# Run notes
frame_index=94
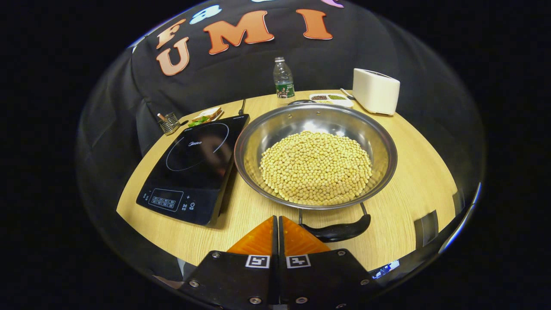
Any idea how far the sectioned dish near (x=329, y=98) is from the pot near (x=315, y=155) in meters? 0.368
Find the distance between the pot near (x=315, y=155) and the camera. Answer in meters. 0.233
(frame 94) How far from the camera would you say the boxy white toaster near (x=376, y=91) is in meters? 0.279
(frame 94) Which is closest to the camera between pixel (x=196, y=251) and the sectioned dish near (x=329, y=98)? pixel (x=196, y=251)
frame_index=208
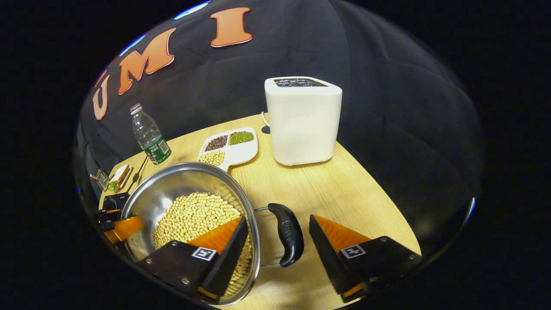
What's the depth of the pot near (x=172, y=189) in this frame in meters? 0.196
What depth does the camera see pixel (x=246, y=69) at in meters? 0.424
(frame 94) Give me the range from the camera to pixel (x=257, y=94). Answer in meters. 0.677
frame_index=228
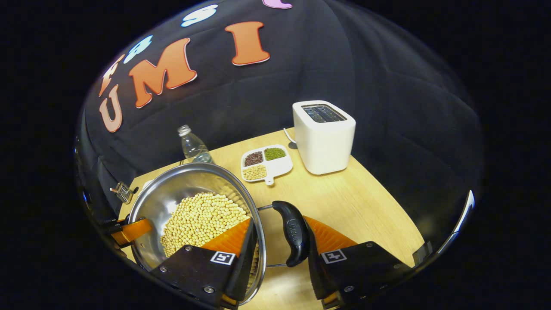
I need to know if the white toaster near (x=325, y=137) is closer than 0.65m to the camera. Yep.
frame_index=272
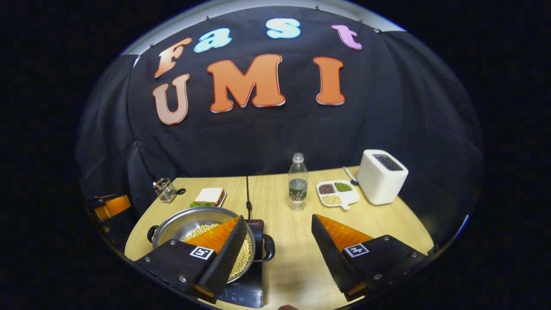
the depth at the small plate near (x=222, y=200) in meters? 0.480
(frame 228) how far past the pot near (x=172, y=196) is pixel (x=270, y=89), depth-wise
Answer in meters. 0.353
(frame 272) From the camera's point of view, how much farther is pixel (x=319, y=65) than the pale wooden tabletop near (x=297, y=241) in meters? 0.188
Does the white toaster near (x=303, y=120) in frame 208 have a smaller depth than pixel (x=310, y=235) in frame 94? Nope.
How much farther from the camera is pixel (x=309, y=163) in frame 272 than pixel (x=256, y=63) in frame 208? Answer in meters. 0.323
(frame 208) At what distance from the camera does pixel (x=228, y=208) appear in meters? 0.181
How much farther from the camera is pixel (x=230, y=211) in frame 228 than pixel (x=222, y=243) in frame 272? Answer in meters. 0.106
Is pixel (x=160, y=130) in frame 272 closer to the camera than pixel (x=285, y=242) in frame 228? Nope.
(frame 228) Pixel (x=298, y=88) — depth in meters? 0.570
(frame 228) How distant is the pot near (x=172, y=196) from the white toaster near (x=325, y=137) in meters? 0.327
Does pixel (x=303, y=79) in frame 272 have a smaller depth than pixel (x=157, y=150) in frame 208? Nope.
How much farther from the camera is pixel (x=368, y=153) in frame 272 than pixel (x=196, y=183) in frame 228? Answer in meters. 0.256
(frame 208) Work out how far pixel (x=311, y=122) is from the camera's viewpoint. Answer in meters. 0.186
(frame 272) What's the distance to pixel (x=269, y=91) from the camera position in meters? 0.552
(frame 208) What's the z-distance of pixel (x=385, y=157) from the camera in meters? 0.464
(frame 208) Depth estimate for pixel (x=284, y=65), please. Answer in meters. 0.446
